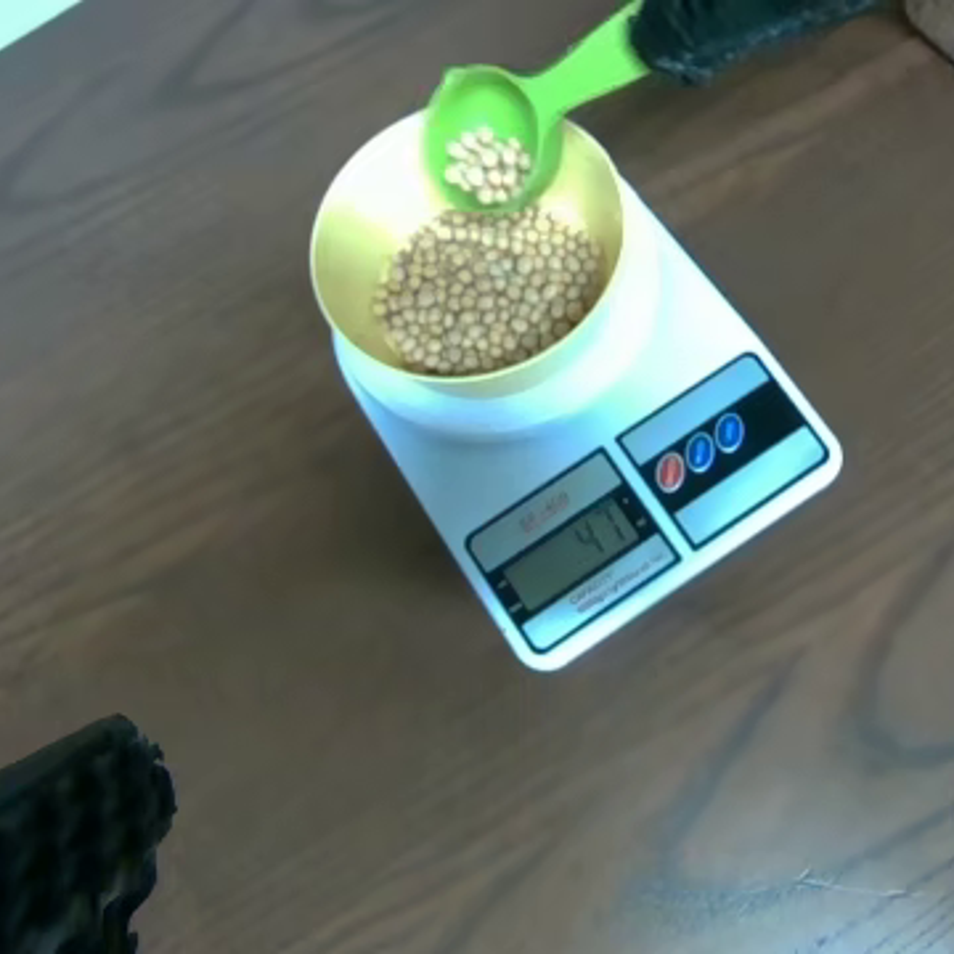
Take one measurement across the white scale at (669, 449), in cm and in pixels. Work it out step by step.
True size ~ 15.1 cm
Edge pixels: (429, 518), (736, 314)
Apparent size = sqrt((736 - 429)**2 + (518 - 314)**2) = 369 px
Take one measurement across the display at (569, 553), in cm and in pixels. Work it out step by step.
True size ~ 5.2 cm
Edge pixels: (514, 591), (625, 517)
Apparent size = sqrt((625 - 514)**2 + (591 - 517)**2) = 133 px
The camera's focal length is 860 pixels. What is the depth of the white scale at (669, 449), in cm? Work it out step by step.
Depth = focal length * true size / apparent size = 860 * 15.1 / 369 = 35.2 cm
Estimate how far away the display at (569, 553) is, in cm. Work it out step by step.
Depth = focal length * true size / apparent size = 860 * 5.2 / 133 = 33.6 cm
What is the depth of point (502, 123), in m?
0.276
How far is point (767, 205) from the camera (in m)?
0.399
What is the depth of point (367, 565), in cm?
36.5
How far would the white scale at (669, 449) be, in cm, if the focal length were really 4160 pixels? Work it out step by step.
Depth = focal length * true size / apparent size = 4160 * 15.1 / 369 = 170.2 cm
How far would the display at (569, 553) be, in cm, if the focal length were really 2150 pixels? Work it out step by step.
Depth = focal length * true size / apparent size = 2150 * 5.2 / 133 = 84.1 cm
